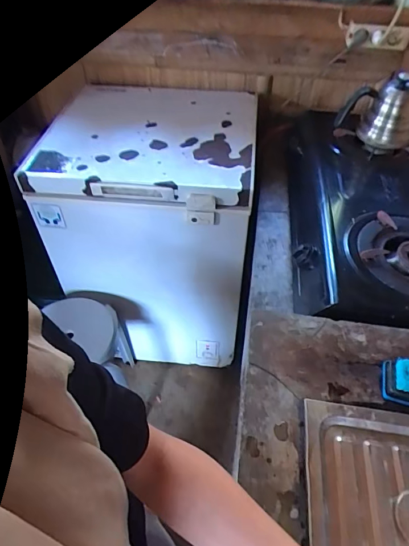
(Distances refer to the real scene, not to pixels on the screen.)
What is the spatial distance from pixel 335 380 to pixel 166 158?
0.690m

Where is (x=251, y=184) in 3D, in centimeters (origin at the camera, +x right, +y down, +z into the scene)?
(11.1, -20.8, 92.6)

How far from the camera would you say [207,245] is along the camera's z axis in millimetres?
1046

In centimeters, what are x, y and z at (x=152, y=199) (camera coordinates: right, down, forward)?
(-12.9, -18.1, 96.6)

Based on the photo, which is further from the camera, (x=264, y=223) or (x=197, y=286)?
(x=197, y=286)

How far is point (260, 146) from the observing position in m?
1.298

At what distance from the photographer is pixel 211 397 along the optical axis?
150.0cm

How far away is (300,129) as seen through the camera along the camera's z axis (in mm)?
1111

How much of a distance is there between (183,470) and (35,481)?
18.0 centimetres

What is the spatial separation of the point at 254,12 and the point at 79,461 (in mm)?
1183

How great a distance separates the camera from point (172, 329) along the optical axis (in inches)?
53.77

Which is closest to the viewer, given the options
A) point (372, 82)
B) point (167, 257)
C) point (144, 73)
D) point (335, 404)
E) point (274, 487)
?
point (274, 487)

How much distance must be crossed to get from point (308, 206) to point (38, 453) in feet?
2.766

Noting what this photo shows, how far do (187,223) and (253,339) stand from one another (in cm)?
47.3

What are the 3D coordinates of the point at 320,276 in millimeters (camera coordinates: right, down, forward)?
(226, 6, 763)

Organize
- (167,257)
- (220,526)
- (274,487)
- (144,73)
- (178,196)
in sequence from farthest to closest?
1. (144,73)
2. (167,257)
3. (178,196)
4. (274,487)
5. (220,526)

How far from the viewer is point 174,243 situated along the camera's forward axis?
1.057 meters

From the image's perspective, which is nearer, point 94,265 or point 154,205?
point 154,205

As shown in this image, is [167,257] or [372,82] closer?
[167,257]

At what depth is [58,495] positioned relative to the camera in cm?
21.8

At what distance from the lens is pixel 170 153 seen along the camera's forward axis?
1.025 m

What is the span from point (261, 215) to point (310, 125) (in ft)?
1.096

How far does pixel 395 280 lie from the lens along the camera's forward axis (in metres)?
0.716
